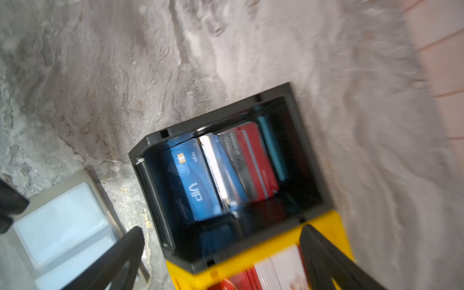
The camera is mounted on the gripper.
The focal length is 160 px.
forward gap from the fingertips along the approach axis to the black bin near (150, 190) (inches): 3.0
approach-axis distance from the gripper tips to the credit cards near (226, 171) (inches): 4.2
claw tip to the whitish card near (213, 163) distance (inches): 4.4
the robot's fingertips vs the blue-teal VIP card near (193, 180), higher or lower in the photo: lower
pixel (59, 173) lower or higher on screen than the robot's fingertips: higher
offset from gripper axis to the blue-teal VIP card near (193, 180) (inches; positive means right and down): (-1.3, 1.8)
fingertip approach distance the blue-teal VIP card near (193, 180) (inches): 4.0
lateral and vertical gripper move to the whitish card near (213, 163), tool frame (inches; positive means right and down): (-0.3, 1.0)
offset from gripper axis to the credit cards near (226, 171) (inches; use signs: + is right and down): (0.3, 1.4)
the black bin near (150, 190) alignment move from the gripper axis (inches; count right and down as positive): (-3.0, 1.5)
